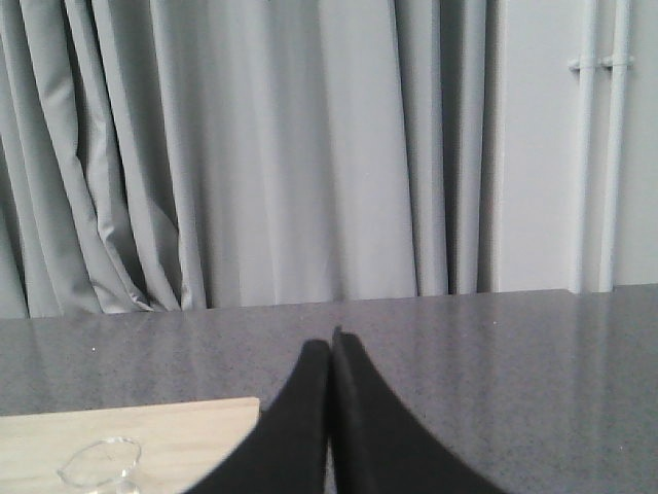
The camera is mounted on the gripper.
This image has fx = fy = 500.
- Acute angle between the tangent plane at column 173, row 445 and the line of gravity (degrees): 90
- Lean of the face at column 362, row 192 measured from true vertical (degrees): 2
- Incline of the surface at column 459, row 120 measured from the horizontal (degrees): 88
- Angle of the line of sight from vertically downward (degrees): 76
